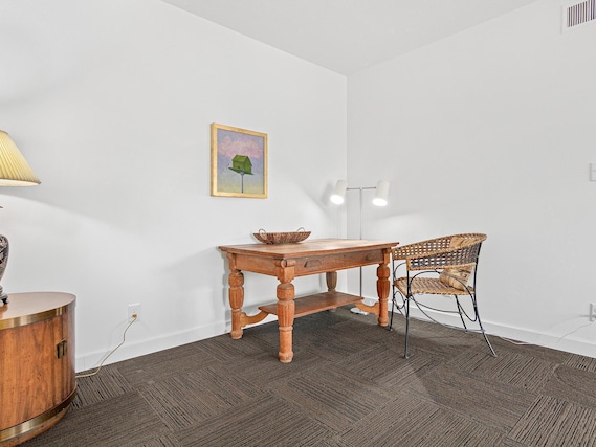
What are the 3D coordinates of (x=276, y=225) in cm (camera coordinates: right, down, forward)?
(-20, 2, 324)

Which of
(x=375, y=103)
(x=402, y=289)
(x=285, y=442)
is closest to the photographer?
(x=285, y=442)

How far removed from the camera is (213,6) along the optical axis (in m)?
2.59

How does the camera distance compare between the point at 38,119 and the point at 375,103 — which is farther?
the point at 375,103

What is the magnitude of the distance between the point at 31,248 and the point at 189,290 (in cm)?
99

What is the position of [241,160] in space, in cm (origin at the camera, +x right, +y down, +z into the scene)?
(-47, -52, 296)

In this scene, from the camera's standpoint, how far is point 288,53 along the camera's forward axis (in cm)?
332

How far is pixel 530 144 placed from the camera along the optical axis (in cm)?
254

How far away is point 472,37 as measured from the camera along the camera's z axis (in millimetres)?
2854

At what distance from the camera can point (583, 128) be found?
90.9 inches

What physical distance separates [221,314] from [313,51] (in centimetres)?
249

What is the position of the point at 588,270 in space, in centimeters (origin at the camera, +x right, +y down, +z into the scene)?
(193, 31, 230)

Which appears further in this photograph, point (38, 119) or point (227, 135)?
point (227, 135)

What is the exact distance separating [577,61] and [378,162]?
5.57ft

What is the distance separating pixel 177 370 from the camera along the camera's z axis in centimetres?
222

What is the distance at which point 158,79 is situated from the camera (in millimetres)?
2520

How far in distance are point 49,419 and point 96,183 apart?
4.30 ft

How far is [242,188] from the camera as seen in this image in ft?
9.75

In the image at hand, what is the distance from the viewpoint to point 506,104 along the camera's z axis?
266 cm

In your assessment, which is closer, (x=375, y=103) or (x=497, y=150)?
(x=497, y=150)

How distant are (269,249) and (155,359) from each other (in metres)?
1.04

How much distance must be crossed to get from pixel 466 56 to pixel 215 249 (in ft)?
8.54

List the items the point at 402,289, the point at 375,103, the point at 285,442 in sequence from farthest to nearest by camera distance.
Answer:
1. the point at 375,103
2. the point at 402,289
3. the point at 285,442
